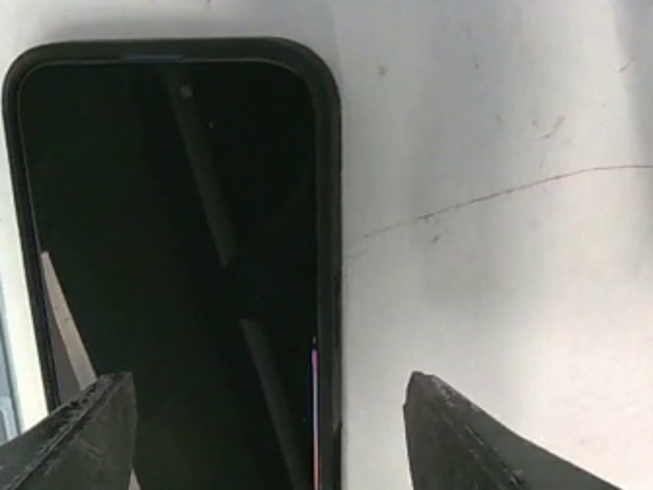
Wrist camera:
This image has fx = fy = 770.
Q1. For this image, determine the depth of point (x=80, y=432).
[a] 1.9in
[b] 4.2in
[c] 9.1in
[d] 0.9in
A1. b

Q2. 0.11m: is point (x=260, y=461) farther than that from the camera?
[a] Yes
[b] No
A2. a

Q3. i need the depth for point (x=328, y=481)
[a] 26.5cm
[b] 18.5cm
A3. b

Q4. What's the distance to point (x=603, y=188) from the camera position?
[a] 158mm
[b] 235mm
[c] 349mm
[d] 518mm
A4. a

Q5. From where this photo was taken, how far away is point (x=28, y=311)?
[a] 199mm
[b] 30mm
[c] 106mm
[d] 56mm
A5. a

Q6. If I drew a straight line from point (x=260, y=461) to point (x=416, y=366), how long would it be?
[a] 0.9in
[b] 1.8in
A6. b

